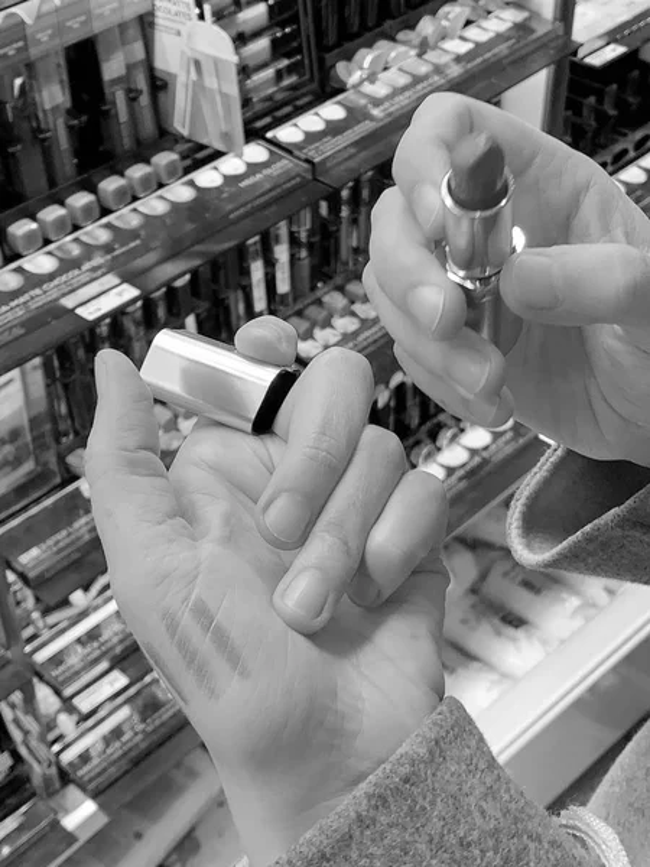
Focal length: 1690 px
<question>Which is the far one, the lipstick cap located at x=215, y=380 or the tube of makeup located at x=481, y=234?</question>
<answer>The lipstick cap.</answer>
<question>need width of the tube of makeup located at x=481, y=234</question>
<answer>0.021 m.</answer>
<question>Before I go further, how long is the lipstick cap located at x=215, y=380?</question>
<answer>0.049 m.</answer>
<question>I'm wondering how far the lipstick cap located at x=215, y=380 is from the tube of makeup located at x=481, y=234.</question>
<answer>0.131 m.</answer>
